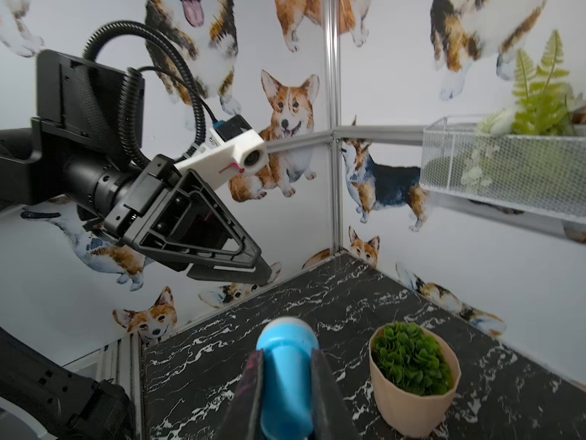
From the camera's point of view, which is nearer: point (123, 128) or the beige pot at (407, 404)? Tell me briefly. -> point (123, 128)
From the camera's point of view, which is nearer: point (209, 255) or the blue stamp at (286, 373)? Tell me briefly. -> the blue stamp at (286, 373)
From the camera's point of view, which is nearer: point (320, 130) or point (210, 365)? Tell me briefly. -> point (210, 365)
From the camera's point of view, which is nearer: point (333, 223) or point (332, 332)? Tell me briefly. -> point (332, 332)
what is distance of point (99, 95) to the camera
A rough figure will do. Tell me briefly. -> Close to 19 cm.
